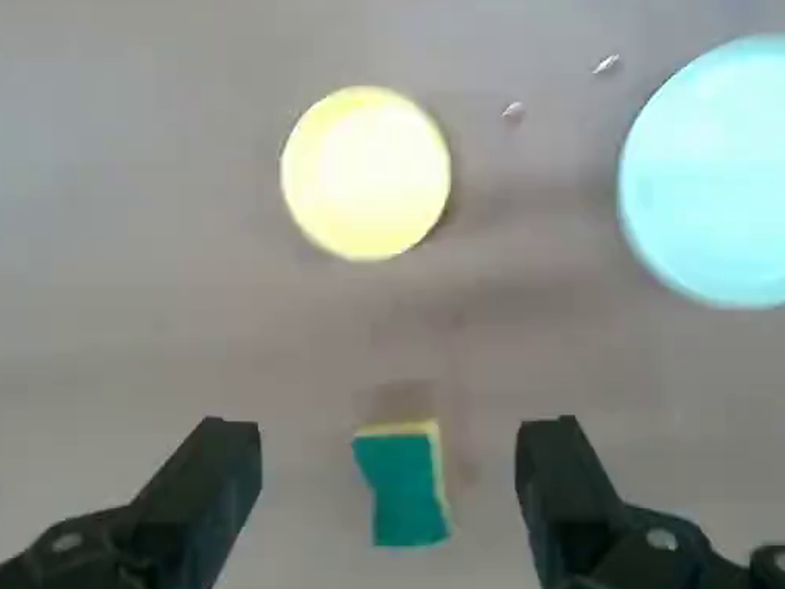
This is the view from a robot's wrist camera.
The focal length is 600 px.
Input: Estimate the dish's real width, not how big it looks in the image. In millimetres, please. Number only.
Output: 122
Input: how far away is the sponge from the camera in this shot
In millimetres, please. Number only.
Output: 493
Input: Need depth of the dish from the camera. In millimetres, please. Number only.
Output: 459
